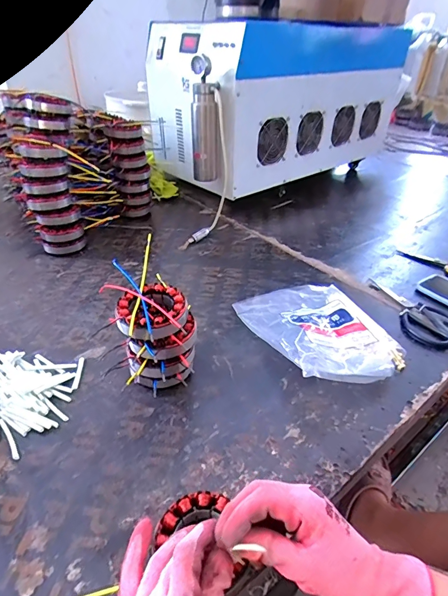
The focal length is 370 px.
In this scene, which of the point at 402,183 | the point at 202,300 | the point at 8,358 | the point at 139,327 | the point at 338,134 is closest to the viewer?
the point at 139,327

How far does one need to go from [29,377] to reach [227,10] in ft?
2.928

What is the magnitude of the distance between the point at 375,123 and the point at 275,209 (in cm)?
55.9

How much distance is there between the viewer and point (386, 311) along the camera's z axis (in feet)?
2.175

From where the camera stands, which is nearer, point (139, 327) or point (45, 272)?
point (139, 327)

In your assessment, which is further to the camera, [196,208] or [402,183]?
[402,183]

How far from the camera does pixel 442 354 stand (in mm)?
576

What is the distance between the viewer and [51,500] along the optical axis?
381mm

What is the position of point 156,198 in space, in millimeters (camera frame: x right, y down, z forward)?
(-198, -292, 1089)

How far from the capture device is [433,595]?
269 millimetres

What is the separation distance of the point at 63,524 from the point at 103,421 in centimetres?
12.0

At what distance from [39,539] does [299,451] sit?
280mm

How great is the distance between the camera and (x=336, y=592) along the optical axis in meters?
0.275

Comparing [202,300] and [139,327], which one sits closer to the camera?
[139,327]

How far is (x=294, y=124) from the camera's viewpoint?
3.323 feet

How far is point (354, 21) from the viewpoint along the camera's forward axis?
0.922 meters

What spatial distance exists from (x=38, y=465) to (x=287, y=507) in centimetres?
28.4

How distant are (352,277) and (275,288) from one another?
16.4 cm

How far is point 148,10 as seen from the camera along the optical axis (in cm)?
145.8

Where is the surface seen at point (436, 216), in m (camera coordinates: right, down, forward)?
(0.591, -0.227, 1.032)

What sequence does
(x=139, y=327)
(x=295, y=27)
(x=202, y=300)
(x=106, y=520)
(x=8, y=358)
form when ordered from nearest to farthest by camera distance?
1. (x=106, y=520)
2. (x=139, y=327)
3. (x=8, y=358)
4. (x=202, y=300)
5. (x=295, y=27)

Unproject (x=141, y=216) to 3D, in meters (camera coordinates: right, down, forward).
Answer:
(-0.221, -0.217, 0.992)

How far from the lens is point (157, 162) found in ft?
3.742
